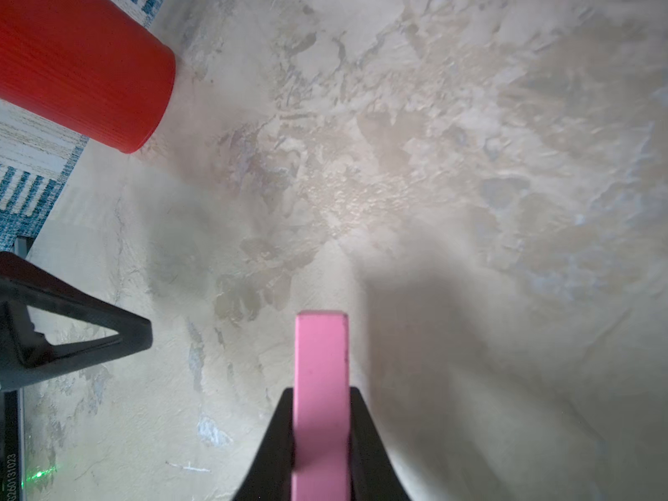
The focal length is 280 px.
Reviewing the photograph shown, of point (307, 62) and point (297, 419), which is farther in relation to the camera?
point (307, 62)

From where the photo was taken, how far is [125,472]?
18.2 centimetres

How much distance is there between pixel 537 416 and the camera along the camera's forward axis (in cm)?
8.9

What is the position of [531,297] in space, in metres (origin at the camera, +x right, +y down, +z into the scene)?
(0.064, 0.014, 0.095)

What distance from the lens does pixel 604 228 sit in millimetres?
89

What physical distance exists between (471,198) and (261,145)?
0.124 m

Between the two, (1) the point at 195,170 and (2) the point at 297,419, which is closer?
(2) the point at 297,419

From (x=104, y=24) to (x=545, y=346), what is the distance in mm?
323

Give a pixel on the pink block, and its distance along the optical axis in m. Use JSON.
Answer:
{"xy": [320, 390], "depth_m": 0.078}

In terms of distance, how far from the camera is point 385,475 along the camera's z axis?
6.2 centimetres

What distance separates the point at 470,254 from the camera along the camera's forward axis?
10.6cm

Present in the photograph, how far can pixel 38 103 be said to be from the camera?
199 mm

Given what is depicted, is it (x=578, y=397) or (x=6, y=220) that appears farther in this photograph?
(x=6, y=220)

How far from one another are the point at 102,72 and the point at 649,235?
319mm

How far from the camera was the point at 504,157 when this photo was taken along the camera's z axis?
106 mm

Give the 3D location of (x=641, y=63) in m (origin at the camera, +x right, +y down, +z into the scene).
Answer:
(0.097, -0.055, 0.092)

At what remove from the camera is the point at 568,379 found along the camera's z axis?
0.087m

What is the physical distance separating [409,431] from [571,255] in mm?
78
